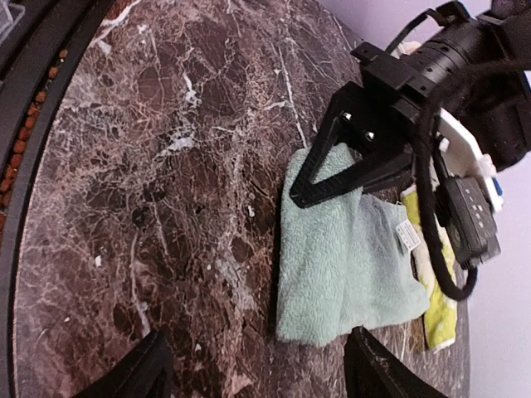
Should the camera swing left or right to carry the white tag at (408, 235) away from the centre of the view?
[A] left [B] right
A
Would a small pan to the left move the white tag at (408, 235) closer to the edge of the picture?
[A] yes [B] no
A
